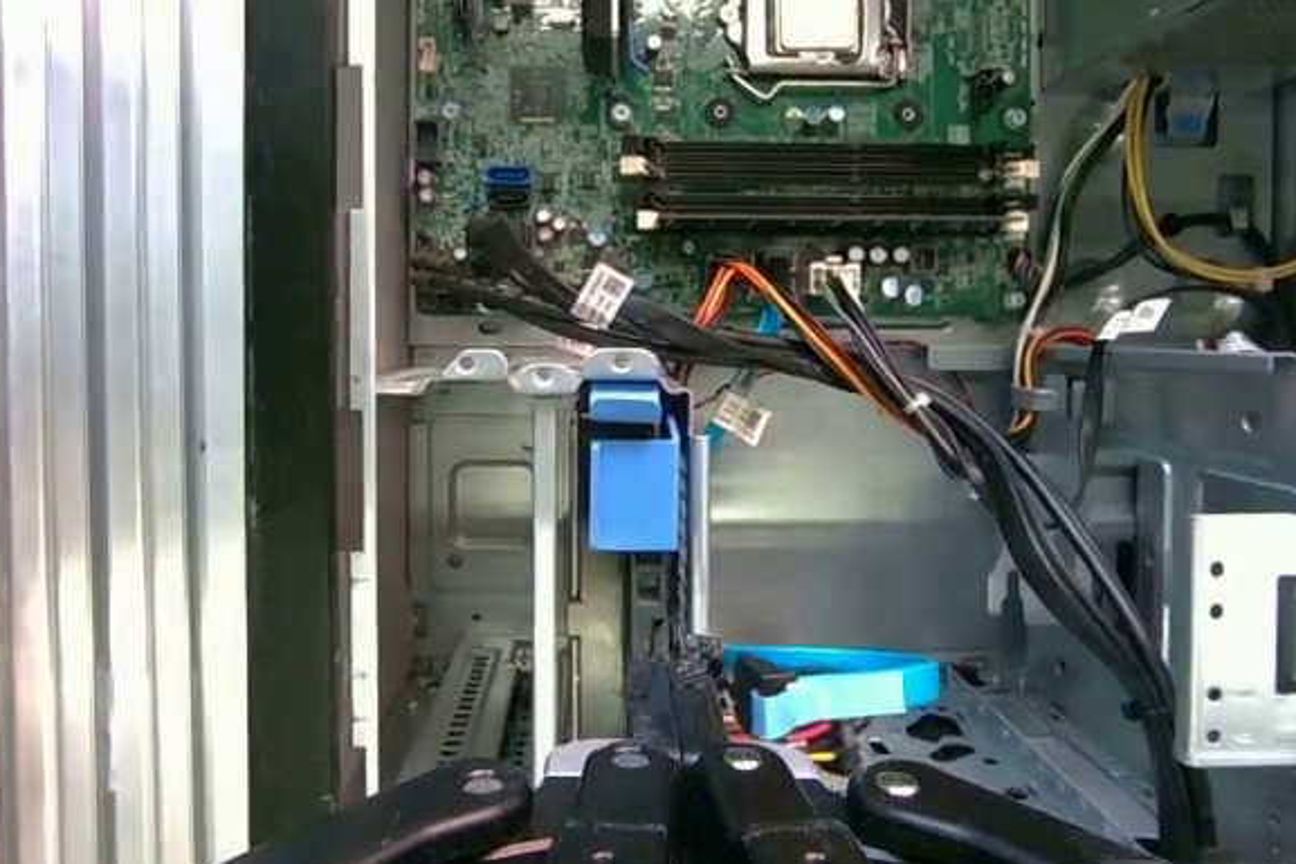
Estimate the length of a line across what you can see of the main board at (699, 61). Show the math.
True span ≈ 24.4 cm
Opposite edges: (414, 61), (1029, 61)
Span in pixels = 1029 - 414 = 615 px
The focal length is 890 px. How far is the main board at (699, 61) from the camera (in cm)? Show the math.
Depth = focal length * true span / span in pixels = 890 * 24.4 / 615 = 35.3 cm
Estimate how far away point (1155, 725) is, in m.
0.24
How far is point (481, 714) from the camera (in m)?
0.29
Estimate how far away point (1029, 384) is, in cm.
33.0
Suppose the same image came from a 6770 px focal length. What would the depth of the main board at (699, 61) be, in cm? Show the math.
Depth = focal length * true span / span in pixels = 6770 * 24.4 / 615 = 268.6 cm
